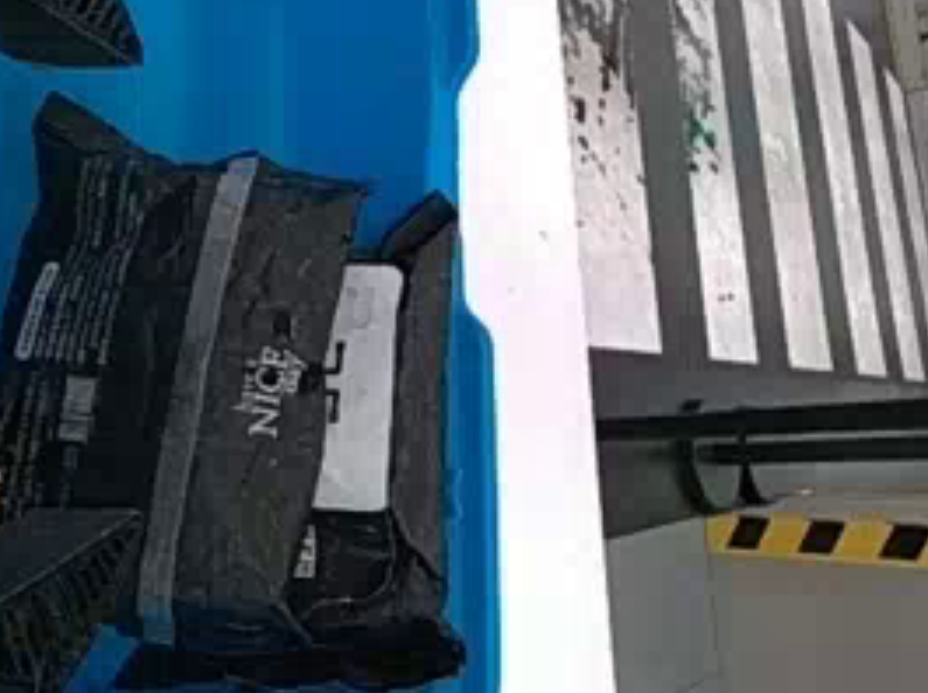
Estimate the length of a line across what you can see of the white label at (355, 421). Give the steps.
True span ≈ 6.3 cm
Edges: (349, 508), (367, 263)
Span in the image = √((367 − 349)² + (508 − 263)²) = 246 px
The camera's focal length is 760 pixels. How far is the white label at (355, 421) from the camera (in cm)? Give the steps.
Depth = focal length × true span / span in the image = 760 × 6.3 / 246 = 19.5 cm
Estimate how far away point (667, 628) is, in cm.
191.3
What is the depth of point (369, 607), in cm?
18.2
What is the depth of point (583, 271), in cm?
190.6
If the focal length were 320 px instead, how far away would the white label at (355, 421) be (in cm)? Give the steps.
Depth = focal length × true span / span in the image = 320 × 6.3 / 246 = 8.2 cm
